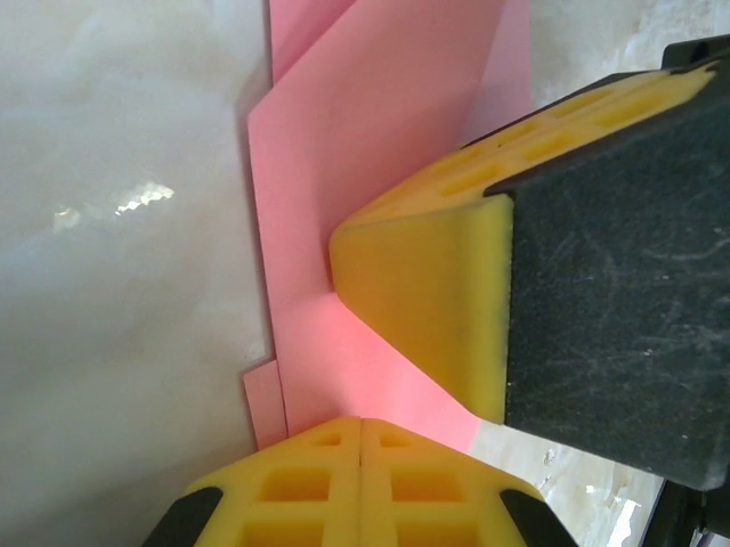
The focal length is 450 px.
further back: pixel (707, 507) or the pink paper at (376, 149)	pixel (707, 507)
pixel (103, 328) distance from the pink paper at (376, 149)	62mm
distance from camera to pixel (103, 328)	62mm
